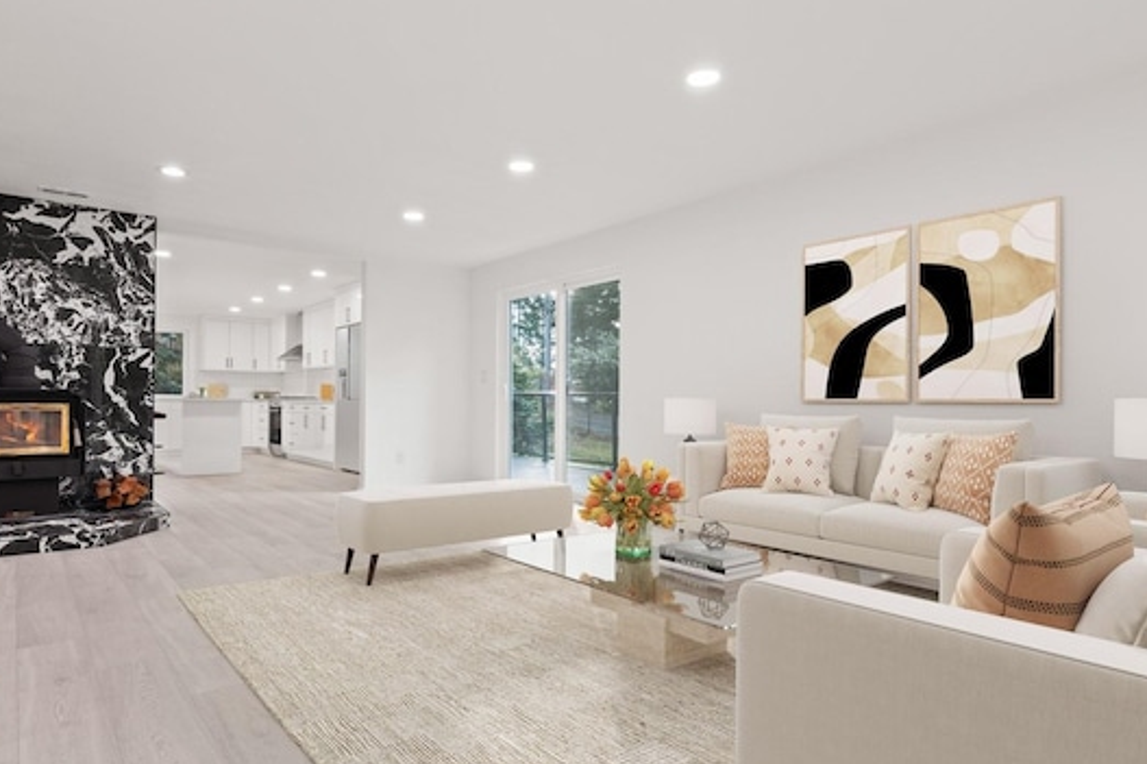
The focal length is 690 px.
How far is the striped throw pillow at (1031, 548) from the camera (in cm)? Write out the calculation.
Edges: (969, 553), (1133, 553)
True size: about 26.1 cm
Size in the image = 1133 - 969 = 164 px
Distance from the camera = focal length * true size / size in the image = 690 * 26.1 / 164 = 109.8 cm
